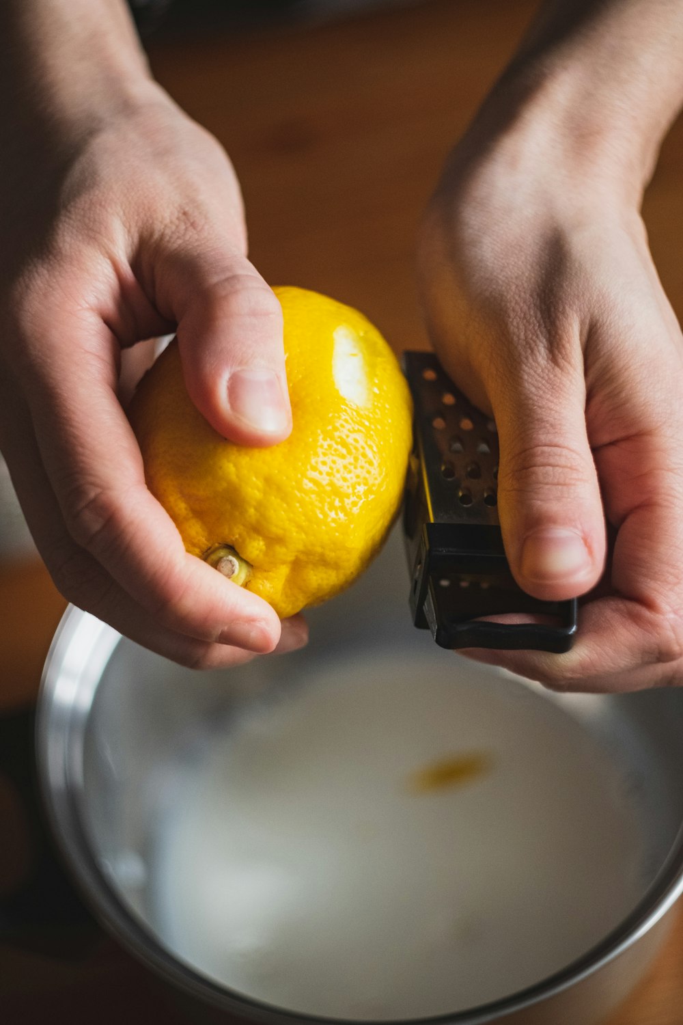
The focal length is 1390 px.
Question: Across, is the lemon at (x=294, y=479) bigger than 100 mm? True or false?
Answer: False.

Question: Could you work out the distance between the black grater at (x=463, y=527) and the lemon at (x=294, y=479)? [millimeters] A rough figure will do. Digits only.
Answer: 50

Question: Depth estimate for the lemon at (x=294, y=479), please. [millimeters] A rough figure will do. Digits only.
Answer: 332

Question: From this vantage point, how far off is the grater handle? [millimeters] A rough figure will do. Digits only.
Answer: 339

Question: real length of the grater handle? [millimeters] A rough figure will do. Digits only.
Answer: 34

